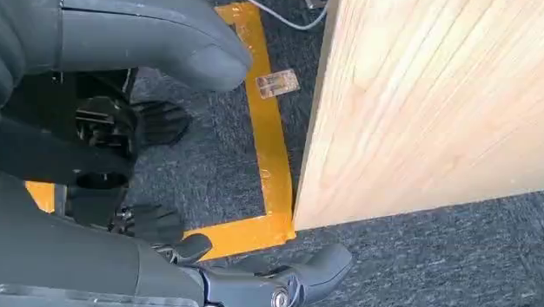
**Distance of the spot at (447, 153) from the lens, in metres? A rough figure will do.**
0.47 metres

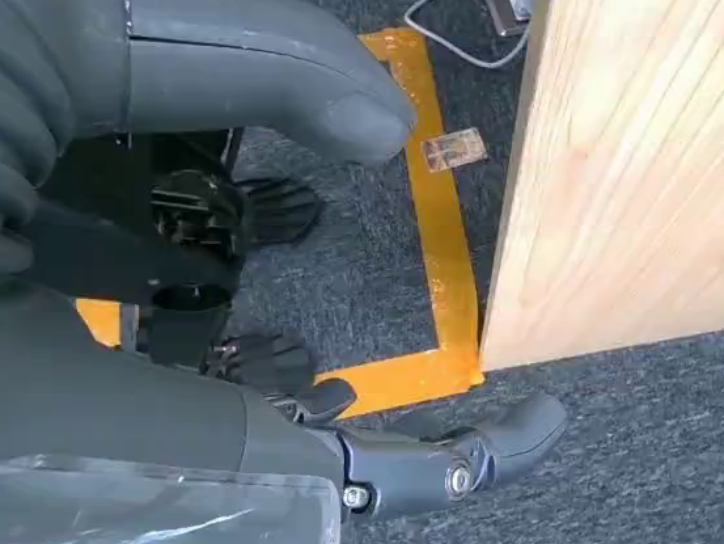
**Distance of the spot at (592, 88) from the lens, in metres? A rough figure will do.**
0.23 metres

